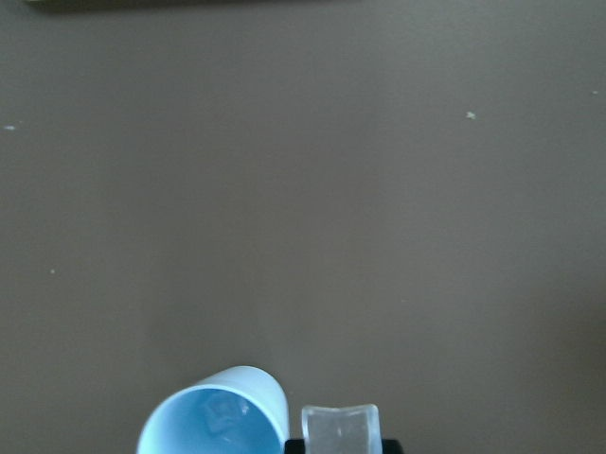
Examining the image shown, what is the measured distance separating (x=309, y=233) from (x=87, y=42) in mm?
218

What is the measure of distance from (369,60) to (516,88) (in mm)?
101

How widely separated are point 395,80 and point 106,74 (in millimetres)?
210

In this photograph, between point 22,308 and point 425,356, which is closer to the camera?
point 425,356

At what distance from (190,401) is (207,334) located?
0.052 m

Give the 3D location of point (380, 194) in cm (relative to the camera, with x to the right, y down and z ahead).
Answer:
(5.2, -2.1, 30.0)

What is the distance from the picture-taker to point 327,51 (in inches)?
12.18

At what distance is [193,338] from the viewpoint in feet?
0.999

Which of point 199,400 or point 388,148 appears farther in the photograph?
point 388,148

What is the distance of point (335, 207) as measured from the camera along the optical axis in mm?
302

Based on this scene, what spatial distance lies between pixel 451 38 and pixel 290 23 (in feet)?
0.371

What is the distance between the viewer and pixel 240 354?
30.1 cm

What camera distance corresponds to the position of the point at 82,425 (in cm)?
30.7

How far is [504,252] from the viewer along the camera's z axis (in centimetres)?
29.2

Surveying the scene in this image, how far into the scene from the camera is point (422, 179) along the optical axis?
29.9 centimetres

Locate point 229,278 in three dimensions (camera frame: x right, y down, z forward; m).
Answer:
(-0.052, 0.037, 0.305)

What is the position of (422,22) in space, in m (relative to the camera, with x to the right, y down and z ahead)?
(0.083, -0.142, 0.305)

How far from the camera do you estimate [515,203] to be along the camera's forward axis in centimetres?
29.3

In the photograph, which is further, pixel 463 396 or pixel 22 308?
pixel 22 308

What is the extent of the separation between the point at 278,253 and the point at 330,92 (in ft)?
0.391

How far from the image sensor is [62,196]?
31.9 centimetres
